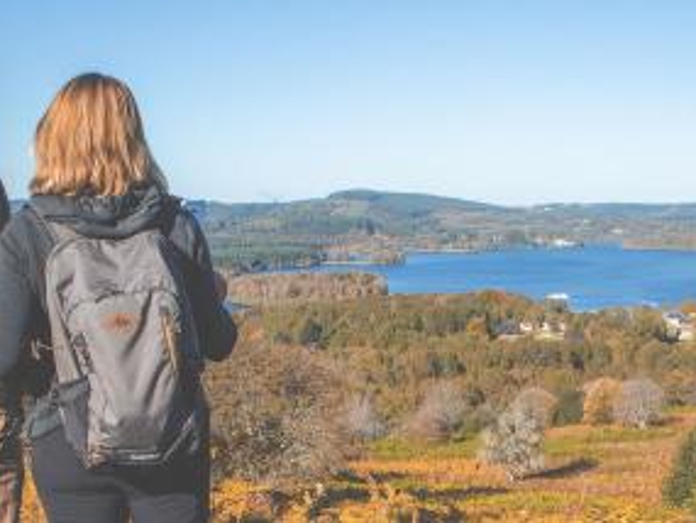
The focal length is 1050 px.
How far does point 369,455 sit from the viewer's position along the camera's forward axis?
44394 mm

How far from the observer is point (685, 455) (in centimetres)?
2401

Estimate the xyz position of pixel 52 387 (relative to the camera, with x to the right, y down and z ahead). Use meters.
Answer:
(-0.78, 0.33, 2.90)

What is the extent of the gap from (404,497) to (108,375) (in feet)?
11.3

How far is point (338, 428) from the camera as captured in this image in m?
22.6

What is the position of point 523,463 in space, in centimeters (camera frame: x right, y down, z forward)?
(611, 701, 3607)

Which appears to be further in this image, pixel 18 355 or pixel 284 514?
pixel 284 514

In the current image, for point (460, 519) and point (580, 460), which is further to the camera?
point (580, 460)

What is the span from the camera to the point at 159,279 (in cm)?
270

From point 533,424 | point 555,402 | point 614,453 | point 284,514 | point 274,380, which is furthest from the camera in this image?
point 555,402

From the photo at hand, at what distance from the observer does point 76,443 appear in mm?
2787

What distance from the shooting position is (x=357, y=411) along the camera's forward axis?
54.3 meters

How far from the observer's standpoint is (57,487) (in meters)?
2.96

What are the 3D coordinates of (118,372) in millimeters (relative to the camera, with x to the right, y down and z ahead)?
(-559, 274, 2668)

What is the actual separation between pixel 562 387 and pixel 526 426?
140 feet

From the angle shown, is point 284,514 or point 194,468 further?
point 284,514

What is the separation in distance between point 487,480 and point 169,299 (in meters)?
32.3

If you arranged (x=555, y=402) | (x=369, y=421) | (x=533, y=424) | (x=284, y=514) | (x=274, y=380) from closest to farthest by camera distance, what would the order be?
(x=284, y=514), (x=274, y=380), (x=533, y=424), (x=369, y=421), (x=555, y=402)

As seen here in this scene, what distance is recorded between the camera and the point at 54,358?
113 inches

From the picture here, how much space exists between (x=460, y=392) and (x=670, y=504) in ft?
155

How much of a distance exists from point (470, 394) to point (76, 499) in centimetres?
7375

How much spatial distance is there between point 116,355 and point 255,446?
49.8 ft

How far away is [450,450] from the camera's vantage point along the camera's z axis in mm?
50574
